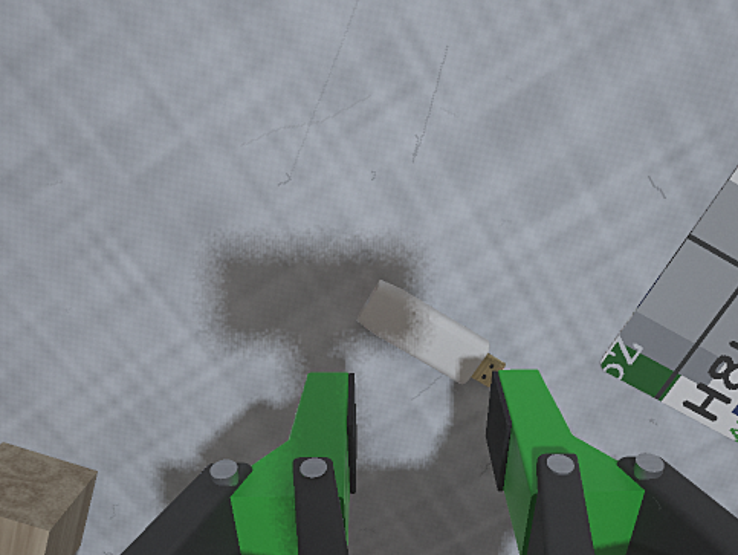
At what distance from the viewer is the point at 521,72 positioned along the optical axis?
15.8cm

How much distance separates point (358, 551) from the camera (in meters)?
0.20

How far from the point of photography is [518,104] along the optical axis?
160mm

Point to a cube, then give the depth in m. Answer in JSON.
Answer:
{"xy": [9, 526], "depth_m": 0.164}

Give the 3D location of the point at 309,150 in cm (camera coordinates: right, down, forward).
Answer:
(-1.5, -3.1, 16.5)

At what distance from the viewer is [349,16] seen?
15.7 cm

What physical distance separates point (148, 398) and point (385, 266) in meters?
0.08

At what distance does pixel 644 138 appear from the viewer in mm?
161

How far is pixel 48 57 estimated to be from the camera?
16.2 cm

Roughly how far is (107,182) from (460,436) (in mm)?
118

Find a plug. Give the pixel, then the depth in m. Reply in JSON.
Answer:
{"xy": [428, 335], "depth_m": 0.169}

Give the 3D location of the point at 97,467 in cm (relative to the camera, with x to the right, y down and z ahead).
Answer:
(-8.1, 5.7, 19.1)

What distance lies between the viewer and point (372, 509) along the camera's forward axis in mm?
191

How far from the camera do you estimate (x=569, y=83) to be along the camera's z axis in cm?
15.9

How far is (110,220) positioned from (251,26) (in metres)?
0.06
